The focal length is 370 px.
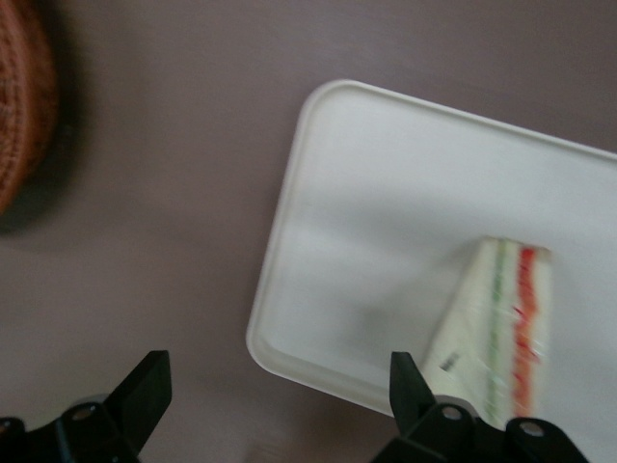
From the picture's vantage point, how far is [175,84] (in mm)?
309

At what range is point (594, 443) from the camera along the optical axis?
324 millimetres

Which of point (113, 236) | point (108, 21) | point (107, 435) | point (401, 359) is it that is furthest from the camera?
point (113, 236)

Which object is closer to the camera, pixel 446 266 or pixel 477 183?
pixel 477 183

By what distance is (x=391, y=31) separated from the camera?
0.27m

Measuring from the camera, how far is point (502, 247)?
26.6cm

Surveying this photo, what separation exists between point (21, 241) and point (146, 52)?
0.24m

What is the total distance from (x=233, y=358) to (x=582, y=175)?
0.34 m

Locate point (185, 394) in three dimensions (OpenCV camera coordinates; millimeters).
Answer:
(-136, 172, 403)

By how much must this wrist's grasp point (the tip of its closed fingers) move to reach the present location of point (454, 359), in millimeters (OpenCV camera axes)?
(116, 37, 106)

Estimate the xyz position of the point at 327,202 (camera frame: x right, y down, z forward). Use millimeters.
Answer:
(13, -28, 311)

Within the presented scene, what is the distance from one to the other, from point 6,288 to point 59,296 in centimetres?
6.7

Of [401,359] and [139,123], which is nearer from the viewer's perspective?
[401,359]

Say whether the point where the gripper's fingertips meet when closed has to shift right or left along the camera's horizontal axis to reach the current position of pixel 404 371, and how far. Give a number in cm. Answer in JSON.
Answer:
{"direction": "right", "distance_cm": 4.4}

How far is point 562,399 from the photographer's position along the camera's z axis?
318mm

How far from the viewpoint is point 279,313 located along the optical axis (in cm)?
34.8

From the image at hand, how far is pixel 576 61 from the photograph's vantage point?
9.92 inches

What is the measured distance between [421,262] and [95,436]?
0.859ft

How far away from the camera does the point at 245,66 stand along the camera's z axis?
11.61 inches

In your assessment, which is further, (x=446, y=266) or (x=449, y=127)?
(x=446, y=266)

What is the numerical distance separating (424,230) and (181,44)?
0.25 meters

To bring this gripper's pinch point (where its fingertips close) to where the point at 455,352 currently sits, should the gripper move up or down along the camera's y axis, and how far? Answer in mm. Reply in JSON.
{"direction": "down", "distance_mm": 32}

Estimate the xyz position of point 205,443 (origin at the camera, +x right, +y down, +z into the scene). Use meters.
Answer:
(-0.118, 0.232, 0.418)

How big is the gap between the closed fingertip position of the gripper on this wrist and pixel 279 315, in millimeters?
188

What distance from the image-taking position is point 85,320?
40.1 centimetres

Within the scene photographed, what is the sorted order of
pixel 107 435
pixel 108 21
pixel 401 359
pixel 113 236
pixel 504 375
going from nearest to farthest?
pixel 107 435 < pixel 401 359 < pixel 504 375 < pixel 108 21 < pixel 113 236

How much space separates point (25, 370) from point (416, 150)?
501 mm
